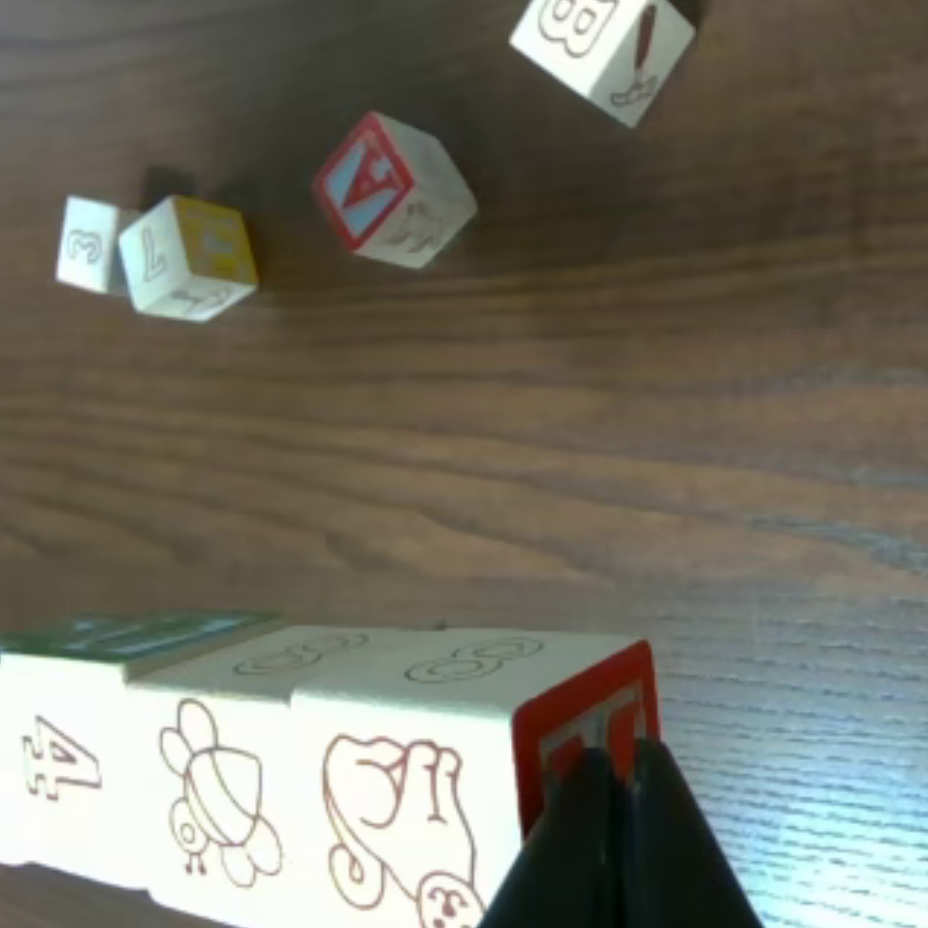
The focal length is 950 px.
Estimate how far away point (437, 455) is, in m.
0.296
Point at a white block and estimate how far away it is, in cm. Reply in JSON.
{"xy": [187, 260], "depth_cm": 30.6}
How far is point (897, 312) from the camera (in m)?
0.228
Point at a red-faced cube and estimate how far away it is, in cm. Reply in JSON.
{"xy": [394, 199], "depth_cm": 26.3}
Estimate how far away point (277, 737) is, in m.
0.104
